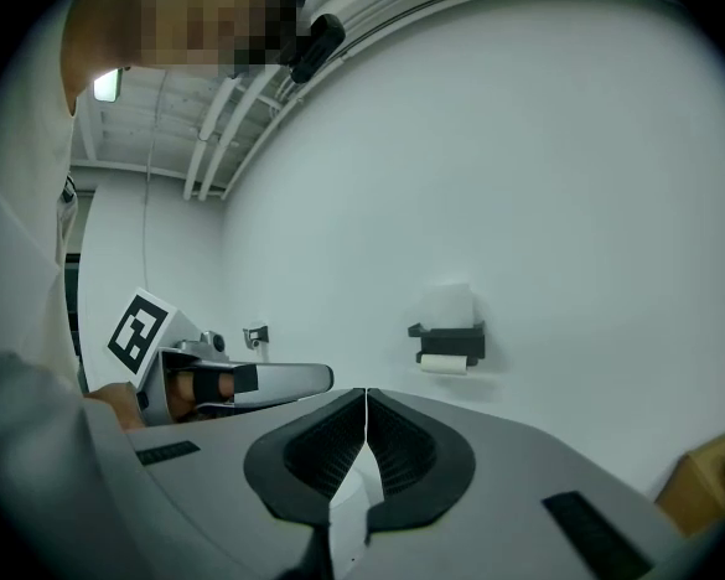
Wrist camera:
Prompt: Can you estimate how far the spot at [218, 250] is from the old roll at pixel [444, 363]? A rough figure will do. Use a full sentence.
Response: The distance separating the old roll at pixel [444, 363] and the spot at [218, 250] is roughly 2260 mm.

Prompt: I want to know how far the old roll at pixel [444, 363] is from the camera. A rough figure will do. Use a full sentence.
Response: The old roll at pixel [444, 363] is at a depth of 365 mm.

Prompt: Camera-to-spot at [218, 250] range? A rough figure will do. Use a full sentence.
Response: The range from the camera to the spot at [218, 250] is 1721 mm.

